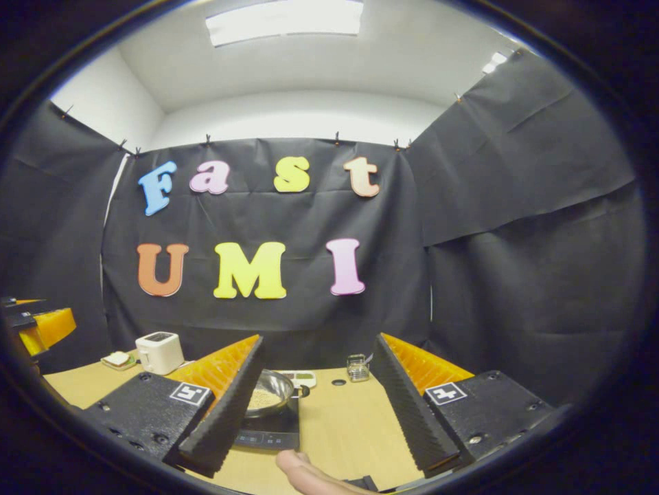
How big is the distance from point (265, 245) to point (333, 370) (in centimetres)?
74.8

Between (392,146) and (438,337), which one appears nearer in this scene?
(438,337)

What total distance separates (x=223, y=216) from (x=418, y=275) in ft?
3.596

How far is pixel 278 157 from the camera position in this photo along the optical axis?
1.245 meters

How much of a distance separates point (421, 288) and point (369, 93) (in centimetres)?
262.3

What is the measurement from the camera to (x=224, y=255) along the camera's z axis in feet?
3.388

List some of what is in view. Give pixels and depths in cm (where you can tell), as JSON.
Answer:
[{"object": "little glass jar", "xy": [358, 368]}, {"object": "white toaster", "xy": [159, 351], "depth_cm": 56.3}]

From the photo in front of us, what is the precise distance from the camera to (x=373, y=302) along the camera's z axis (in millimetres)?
1062

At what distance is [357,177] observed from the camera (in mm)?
1245

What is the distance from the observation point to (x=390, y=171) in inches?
50.08

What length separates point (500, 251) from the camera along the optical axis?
631 millimetres

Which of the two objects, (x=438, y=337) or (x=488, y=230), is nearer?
(x=488, y=230)

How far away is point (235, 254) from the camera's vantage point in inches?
41.19

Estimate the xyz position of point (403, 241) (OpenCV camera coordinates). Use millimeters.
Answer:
(397, -36, 1146)

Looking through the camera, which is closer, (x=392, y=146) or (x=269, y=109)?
(x=392, y=146)

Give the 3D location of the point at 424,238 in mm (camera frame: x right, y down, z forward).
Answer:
(524, -59, 1141)

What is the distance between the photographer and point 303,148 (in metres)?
1.288

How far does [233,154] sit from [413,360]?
58.28 inches
